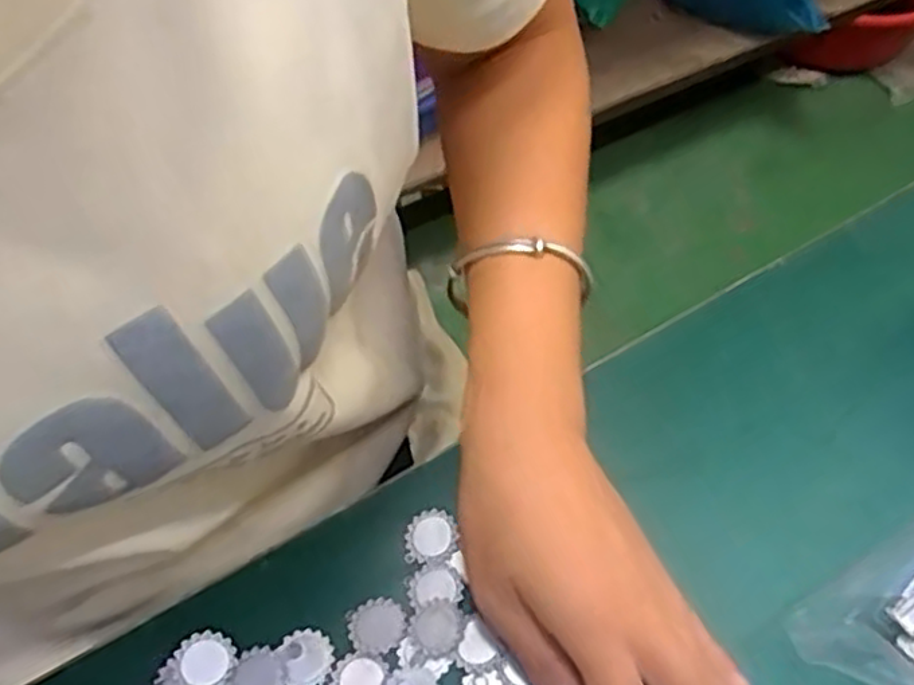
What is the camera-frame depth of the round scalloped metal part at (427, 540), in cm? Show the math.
Opposite edges: (430, 509), (430, 562)
True span parallel to the image plane ~ 2.1 cm
Span in the image = 562 - 509 = 53 px
Focal length ~ 840 px
Depth = focal length * true span / span in the image = 840 * 2.1 / 53 = 33.3 cm
